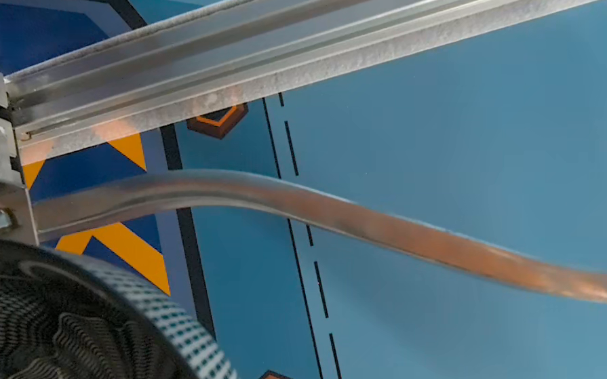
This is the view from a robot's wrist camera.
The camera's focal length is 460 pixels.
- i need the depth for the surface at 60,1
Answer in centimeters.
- around 24.5 cm
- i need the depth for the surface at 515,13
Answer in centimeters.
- around 29.7 cm
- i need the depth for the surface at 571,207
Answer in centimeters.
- around 28.7 cm
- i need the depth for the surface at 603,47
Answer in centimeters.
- around 29.7 cm
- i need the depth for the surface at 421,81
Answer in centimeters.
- around 30.5 cm
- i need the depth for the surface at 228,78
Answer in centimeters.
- around 29.7 cm
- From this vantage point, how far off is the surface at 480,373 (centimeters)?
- around 27.9 cm
